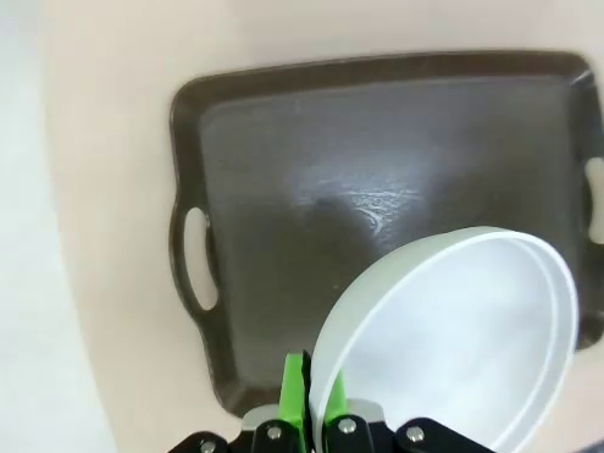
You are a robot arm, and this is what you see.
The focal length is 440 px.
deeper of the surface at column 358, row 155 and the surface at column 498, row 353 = surface at column 358, row 155
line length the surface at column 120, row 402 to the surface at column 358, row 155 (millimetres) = 317
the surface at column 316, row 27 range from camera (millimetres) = 366
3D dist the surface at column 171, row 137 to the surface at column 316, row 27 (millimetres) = 160
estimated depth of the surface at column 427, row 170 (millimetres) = 394
